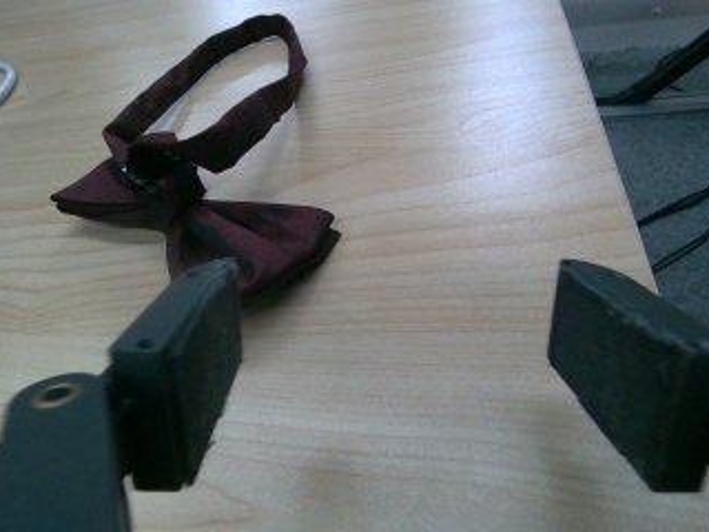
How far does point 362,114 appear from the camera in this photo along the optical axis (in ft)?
0.715

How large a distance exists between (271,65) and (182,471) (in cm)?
24.7

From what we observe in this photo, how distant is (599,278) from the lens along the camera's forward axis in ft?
0.285

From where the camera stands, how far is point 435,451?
114 millimetres

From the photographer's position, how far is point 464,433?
0.116 m

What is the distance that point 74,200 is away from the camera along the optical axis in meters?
0.192

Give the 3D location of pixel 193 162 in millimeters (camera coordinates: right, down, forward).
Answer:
(-54, -35, 162)

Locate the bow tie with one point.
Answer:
(200, 211)

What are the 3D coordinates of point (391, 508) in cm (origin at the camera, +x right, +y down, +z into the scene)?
(0.8, 5.5, 10.8)

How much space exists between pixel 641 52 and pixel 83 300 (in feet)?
5.333

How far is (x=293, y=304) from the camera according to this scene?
15.3cm

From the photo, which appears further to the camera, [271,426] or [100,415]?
[271,426]

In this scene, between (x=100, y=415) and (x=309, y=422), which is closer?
(x=100, y=415)

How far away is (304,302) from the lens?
0.501ft

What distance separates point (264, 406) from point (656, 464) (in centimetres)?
9.3

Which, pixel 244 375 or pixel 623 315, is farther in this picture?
pixel 244 375

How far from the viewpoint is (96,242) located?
0.195 meters

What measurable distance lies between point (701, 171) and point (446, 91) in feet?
3.627
